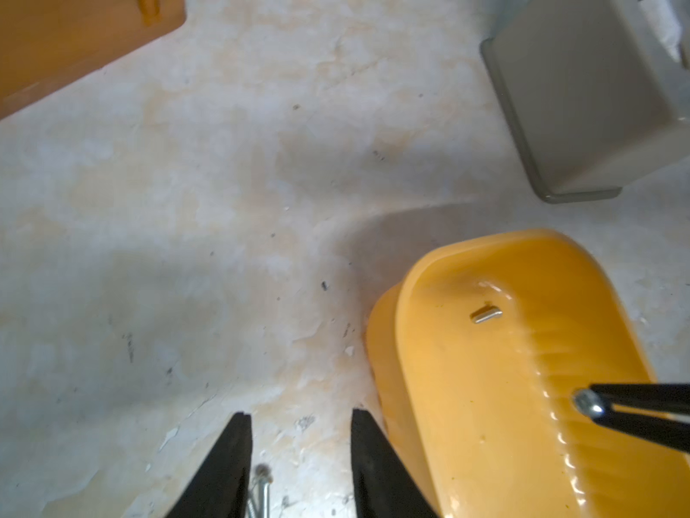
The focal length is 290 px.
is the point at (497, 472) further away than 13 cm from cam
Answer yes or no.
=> yes
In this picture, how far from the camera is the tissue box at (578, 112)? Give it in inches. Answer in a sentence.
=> The tissue box at (578, 112) appears at a camera distance of 11.0 in.
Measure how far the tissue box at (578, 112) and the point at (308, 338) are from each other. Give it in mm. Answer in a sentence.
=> The estimated distance from the point at (308, 338) to the tissue box at (578, 112) is 297 mm.
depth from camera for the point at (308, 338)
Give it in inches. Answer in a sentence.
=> The point at (308, 338) lies at roughly 7.7 in from the camera.
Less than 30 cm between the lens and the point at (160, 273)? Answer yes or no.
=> yes
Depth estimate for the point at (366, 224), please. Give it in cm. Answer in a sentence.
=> The camera sees the point at (366, 224) at a depth of 23.6 cm.
